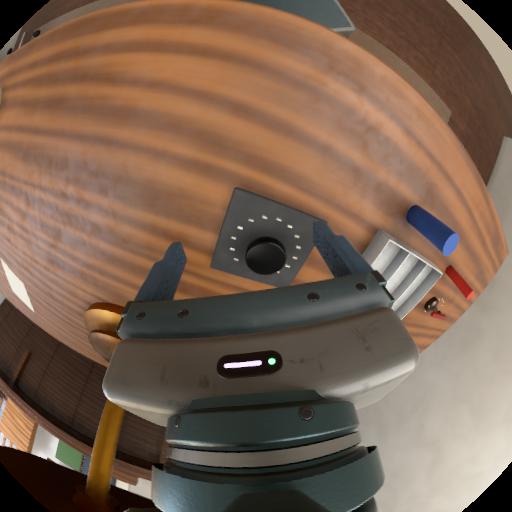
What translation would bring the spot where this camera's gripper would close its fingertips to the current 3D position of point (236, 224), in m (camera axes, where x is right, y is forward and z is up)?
(-0.018, 0.087, 0.028)

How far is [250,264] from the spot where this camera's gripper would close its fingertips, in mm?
89

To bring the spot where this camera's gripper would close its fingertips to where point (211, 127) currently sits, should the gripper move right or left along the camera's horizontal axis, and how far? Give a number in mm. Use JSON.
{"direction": "left", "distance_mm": 43}

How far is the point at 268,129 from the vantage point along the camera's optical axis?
189mm

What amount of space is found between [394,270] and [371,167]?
173mm

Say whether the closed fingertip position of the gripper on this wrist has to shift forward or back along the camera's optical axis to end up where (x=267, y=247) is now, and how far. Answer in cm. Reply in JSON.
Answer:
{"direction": "forward", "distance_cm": 7.1}

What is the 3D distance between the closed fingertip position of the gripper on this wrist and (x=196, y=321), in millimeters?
103

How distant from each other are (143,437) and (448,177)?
90.07 inches

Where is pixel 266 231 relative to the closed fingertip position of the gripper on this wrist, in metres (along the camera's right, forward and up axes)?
(0.021, 0.092, 0.019)

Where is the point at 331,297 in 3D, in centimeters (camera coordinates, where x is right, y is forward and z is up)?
(2.8, 6.9, -1.5)

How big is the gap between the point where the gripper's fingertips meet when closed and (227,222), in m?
0.095

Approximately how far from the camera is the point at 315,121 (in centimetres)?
18.0

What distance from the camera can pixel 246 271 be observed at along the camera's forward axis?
0.964 feet

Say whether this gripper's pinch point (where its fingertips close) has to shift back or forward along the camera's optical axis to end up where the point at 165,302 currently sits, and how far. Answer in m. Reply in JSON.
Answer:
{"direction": "back", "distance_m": 0.086}

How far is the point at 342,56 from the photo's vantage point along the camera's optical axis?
0.417 ft

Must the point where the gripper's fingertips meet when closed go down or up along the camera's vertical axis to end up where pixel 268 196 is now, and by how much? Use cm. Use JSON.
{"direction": "up", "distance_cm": 6.1}

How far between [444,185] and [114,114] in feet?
1.629

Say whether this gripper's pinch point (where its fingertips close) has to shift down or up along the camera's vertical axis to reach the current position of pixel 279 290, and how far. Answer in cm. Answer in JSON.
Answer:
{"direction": "down", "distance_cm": 2.6}

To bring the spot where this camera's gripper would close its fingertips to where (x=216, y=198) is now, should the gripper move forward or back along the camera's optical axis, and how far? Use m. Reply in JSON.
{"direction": "forward", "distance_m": 0.074}

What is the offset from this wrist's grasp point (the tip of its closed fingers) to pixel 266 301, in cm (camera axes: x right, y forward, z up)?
(1.1, -9.1, -2.9)
